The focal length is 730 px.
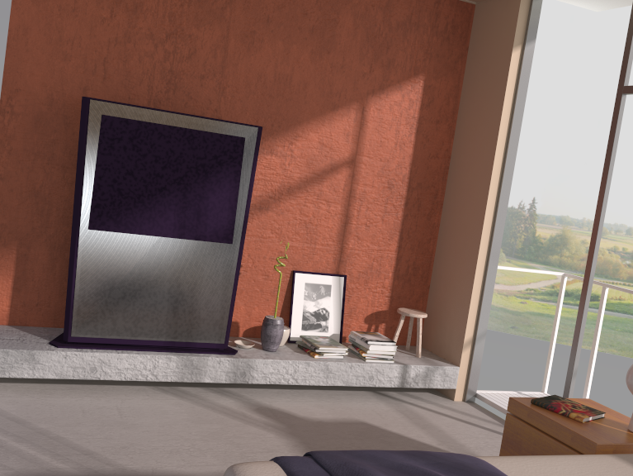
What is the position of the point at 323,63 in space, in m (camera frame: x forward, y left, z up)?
(5.54, -0.05, 1.33)

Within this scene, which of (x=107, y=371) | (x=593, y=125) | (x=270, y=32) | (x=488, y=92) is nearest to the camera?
(x=107, y=371)

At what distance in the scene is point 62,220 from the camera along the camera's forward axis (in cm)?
495

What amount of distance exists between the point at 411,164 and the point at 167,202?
2151 millimetres

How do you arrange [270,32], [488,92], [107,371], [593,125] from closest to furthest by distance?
[107,371] → [270,32] → [488,92] → [593,125]

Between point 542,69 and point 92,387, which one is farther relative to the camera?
point 542,69

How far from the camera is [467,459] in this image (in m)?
2.86

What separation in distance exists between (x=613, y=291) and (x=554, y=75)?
645cm

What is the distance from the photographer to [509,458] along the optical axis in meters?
3.03

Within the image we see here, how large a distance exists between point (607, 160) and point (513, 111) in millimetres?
1008

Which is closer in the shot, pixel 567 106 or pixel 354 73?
pixel 354 73

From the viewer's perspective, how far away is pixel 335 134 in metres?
5.67

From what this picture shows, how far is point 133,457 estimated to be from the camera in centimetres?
380

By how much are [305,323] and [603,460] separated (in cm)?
286

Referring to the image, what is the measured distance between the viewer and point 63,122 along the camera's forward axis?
4.86 meters

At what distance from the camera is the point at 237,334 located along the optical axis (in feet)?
18.3

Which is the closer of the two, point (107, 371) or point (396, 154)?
point (107, 371)

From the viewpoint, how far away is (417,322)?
585 centimetres

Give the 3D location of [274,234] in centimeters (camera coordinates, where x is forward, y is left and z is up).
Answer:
(558, 32, 3)

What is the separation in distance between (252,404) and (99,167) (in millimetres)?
1858

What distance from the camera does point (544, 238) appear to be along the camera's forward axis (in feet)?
71.3

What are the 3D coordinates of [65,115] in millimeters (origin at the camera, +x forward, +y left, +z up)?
(4856, 1688, 825)

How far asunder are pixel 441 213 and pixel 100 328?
2951mm
